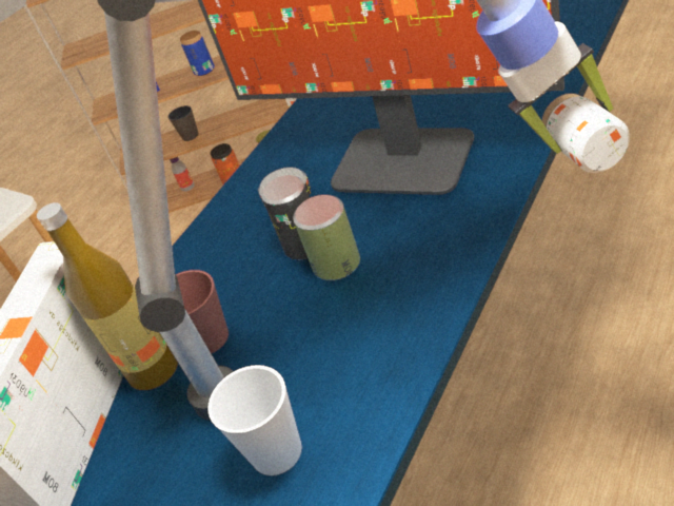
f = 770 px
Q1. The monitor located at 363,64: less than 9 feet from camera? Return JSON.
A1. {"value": true}

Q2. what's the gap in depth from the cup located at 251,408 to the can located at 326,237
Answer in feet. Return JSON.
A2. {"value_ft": 0.5}

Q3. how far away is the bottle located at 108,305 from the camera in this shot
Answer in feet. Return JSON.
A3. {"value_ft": 3.2}

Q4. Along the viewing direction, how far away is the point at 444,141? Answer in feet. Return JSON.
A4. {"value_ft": 4.3}

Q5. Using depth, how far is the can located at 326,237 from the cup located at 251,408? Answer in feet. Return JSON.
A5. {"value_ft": 0.9}

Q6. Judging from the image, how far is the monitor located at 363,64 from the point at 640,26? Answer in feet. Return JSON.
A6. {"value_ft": 6.0}

